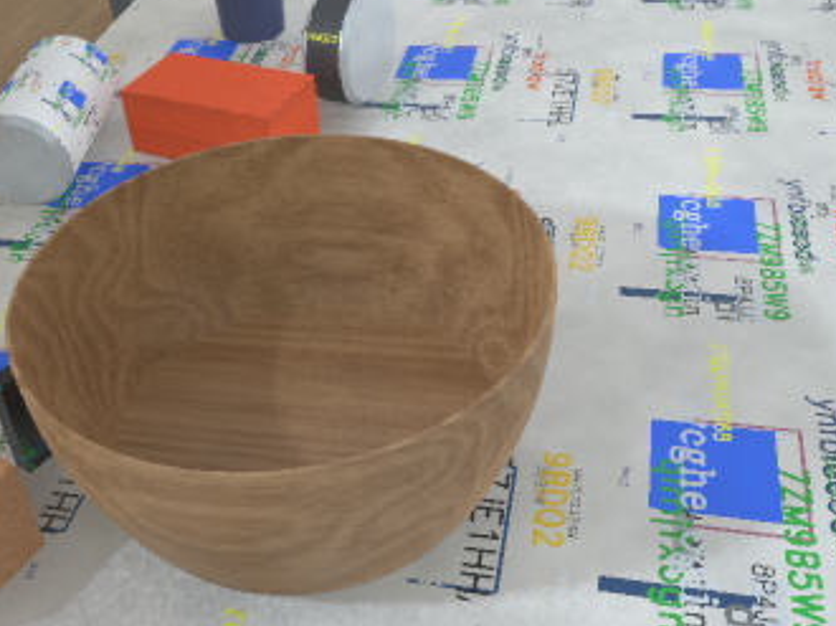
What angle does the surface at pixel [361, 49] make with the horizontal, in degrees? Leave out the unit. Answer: 90
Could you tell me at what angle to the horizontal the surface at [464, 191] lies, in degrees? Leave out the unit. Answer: 86
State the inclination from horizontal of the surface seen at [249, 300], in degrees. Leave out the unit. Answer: 65
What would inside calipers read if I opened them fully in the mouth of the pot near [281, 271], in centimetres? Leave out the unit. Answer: 23
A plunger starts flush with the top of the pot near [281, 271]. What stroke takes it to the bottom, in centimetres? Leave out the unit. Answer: 9
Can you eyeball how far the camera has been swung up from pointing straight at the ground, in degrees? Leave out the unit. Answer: 51
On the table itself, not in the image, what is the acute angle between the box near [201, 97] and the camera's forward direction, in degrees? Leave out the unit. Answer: 63
